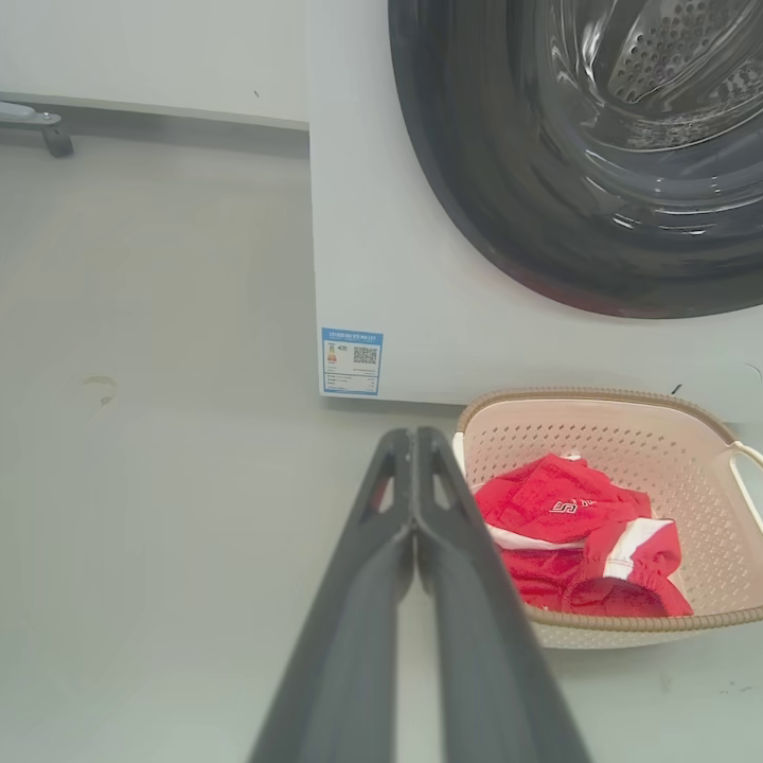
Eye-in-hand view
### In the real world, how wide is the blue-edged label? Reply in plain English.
6.7 cm

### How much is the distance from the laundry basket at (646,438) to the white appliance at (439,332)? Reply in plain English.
It comes to 26.6 cm.

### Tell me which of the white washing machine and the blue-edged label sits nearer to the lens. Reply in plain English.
The white washing machine is the nearer one.

